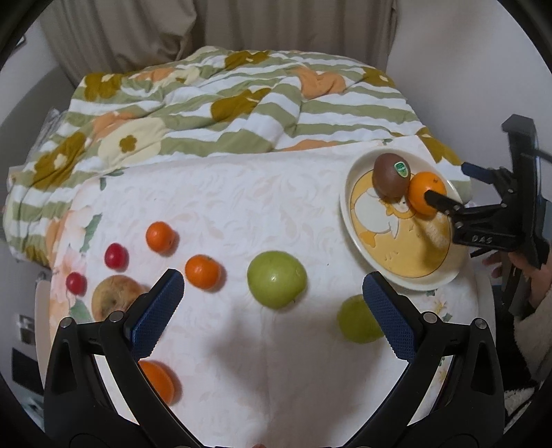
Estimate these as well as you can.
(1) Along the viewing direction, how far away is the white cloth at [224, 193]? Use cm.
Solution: The white cloth at [224, 193] sits about 26.4 cm away.
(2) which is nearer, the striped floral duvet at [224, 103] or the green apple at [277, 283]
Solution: Closer: the green apple
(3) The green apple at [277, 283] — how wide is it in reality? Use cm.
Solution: Maybe 5.1 cm.
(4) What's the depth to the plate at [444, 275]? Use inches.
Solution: Approximately 7.1 in.
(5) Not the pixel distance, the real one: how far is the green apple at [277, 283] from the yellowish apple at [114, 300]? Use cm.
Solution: Close to 15.5 cm.
